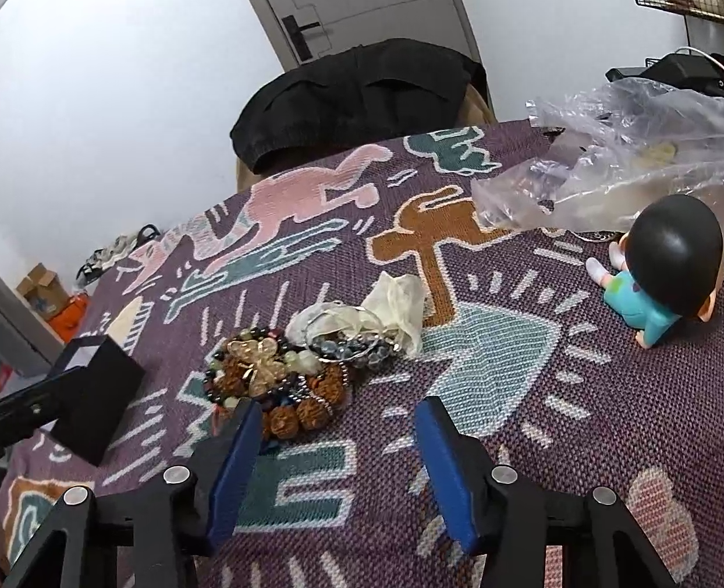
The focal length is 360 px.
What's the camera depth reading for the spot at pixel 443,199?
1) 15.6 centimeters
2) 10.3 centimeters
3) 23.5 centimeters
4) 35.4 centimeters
4) 35.4 centimeters
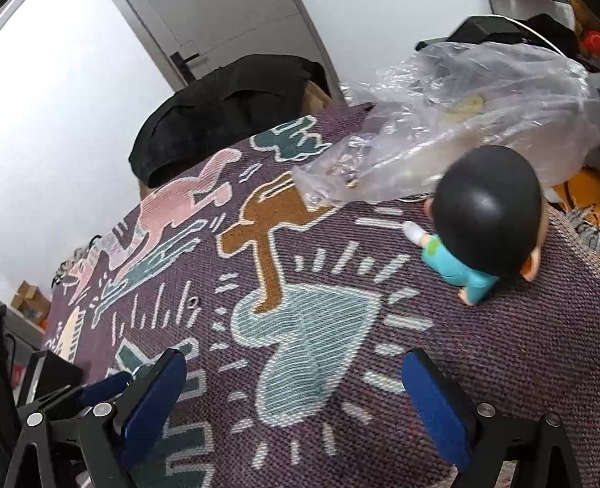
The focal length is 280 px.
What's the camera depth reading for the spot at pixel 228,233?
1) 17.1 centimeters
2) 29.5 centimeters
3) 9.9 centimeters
2) 29.5 centimeters
